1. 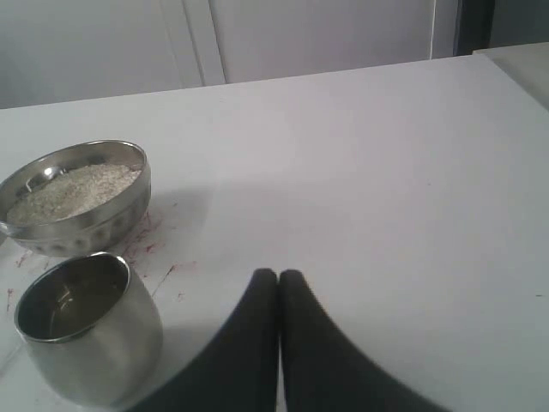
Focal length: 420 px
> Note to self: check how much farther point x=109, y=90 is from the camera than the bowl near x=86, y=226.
835 millimetres
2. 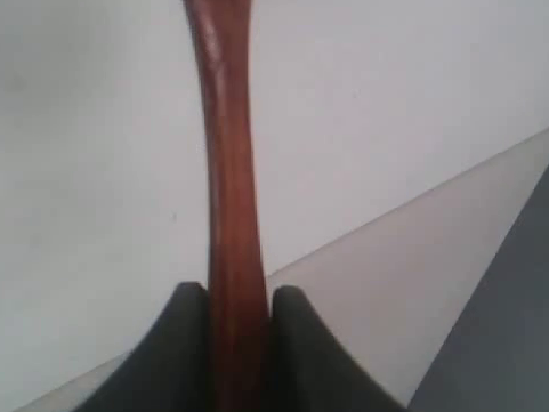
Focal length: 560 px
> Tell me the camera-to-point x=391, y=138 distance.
444 millimetres
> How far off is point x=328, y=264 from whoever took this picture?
545 millimetres
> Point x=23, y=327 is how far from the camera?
324 millimetres
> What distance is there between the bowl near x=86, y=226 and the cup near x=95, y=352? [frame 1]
139 millimetres
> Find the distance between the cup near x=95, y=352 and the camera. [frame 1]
236 millimetres
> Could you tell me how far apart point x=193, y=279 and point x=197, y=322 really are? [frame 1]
46 millimetres
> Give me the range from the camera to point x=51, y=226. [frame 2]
288 millimetres
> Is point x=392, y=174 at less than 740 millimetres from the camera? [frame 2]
Yes
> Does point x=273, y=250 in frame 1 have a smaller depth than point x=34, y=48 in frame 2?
No
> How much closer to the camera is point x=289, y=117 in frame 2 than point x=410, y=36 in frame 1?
752 millimetres
